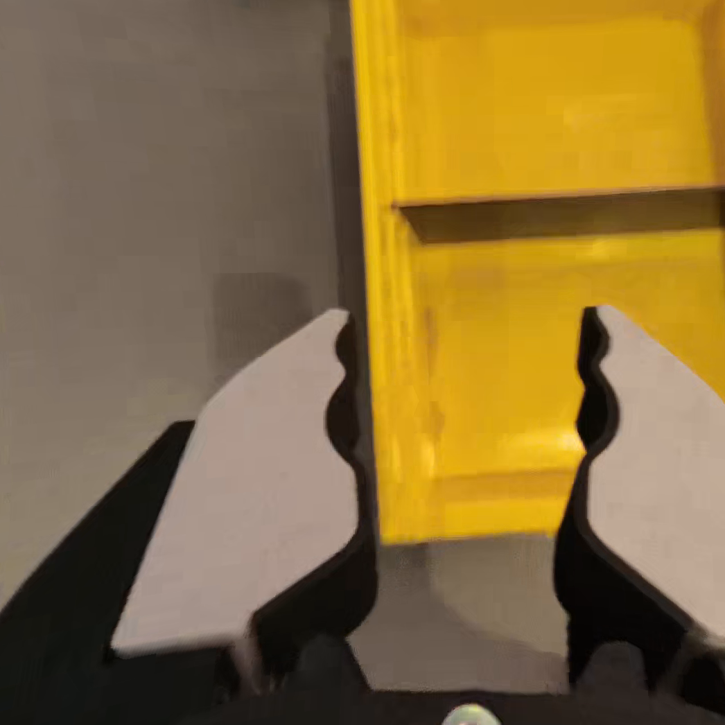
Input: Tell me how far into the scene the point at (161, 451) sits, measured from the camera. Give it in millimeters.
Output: Its depth is about 93 mm.
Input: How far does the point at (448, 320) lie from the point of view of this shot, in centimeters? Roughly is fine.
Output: The camera is 31 cm from the point at (448, 320).
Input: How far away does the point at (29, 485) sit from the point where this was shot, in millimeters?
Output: 350 mm.
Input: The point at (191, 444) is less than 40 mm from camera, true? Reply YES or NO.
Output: NO
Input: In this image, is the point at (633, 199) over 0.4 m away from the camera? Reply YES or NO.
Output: NO
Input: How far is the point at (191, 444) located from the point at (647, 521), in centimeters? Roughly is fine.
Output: It comes to 7 cm.
